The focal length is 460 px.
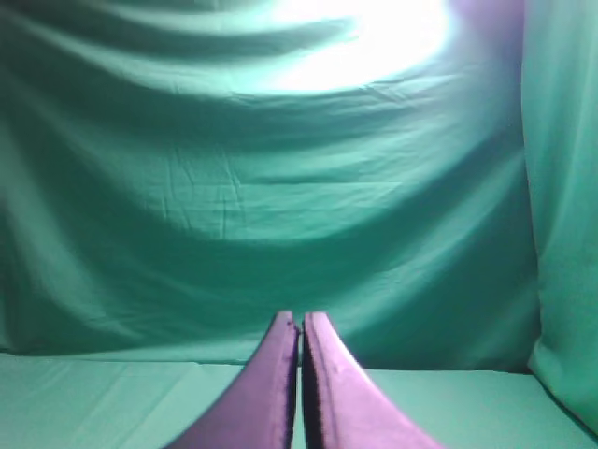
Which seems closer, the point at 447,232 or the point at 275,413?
the point at 275,413

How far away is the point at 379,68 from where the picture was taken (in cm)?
57.7

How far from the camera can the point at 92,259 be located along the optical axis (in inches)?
27.36

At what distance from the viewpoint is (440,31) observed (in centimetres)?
56.6

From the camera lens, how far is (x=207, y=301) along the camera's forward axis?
26.65 inches

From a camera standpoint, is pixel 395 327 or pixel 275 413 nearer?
pixel 275 413

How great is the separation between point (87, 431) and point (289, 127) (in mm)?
430

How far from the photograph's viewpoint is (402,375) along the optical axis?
0.614m

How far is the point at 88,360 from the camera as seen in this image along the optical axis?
712mm

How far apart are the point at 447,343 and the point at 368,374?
0.116 meters

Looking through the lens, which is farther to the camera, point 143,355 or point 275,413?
point 143,355

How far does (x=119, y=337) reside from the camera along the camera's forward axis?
706 millimetres

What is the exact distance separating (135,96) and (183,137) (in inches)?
3.17

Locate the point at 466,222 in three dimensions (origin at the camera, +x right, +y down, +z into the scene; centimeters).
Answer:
(21.6, 1.9, 60.0)

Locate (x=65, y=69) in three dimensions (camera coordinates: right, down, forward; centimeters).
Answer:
(-32.2, -18.9, 63.3)

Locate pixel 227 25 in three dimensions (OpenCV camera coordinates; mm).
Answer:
(-94, -231, 586)

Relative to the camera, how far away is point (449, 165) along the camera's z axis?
1.922 ft

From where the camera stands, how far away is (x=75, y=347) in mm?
713

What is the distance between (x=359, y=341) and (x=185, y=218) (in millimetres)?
298

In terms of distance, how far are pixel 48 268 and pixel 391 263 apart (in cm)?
50.8

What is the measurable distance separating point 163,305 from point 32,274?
202mm
